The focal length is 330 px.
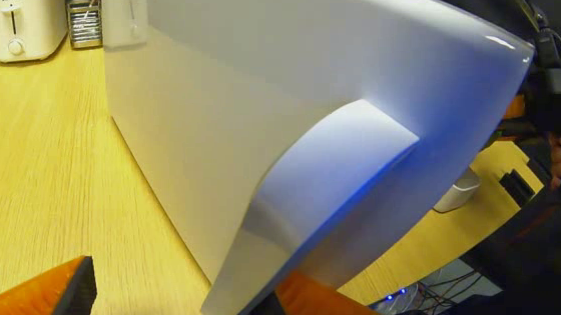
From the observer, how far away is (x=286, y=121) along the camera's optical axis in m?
0.112

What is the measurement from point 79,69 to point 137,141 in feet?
1.029

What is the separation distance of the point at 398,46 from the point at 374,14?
1.1 cm

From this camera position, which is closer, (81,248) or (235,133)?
(235,133)

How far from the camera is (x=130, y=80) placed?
0.243m

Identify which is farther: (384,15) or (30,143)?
(30,143)

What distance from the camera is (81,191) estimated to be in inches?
10.57

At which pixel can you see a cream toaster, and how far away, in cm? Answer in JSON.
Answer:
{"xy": [24, 18], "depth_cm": 35.9}

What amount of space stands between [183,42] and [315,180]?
118mm

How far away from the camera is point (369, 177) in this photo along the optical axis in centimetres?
7.5

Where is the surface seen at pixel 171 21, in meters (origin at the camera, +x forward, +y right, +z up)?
(0.154, -0.056, 0.086)

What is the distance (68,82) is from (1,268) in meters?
0.362

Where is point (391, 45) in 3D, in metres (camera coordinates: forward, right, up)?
(0.073, 0.030, 0.030)

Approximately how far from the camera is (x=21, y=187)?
24.3 cm

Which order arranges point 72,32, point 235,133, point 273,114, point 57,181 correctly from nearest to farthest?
point 273,114
point 235,133
point 57,181
point 72,32

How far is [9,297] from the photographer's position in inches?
2.90

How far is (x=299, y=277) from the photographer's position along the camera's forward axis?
132mm

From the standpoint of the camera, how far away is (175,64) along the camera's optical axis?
0.165m
